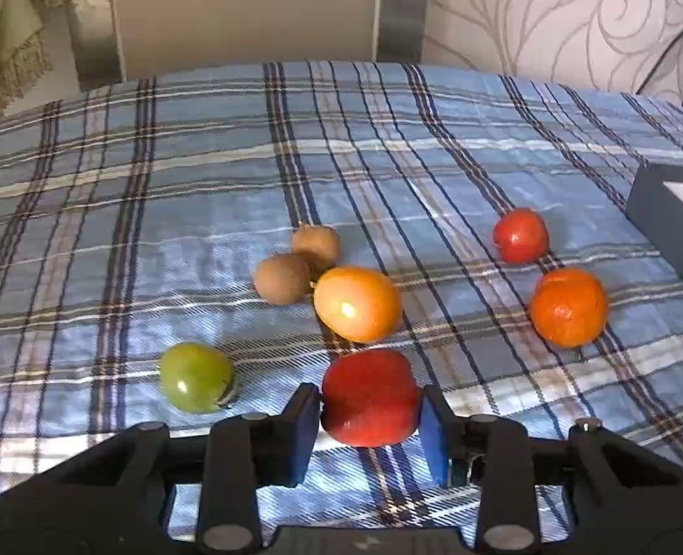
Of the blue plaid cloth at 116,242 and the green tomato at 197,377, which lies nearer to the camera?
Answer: The green tomato is closest.
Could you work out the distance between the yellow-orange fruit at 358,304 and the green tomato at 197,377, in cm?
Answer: I get 7.1cm.
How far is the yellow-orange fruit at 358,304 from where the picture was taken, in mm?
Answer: That's 195mm.
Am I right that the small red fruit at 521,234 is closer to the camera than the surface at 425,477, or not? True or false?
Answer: false
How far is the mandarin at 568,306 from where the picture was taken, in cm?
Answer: Close to 19.3cm.
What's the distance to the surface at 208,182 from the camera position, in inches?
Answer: It's about 11.8in away.
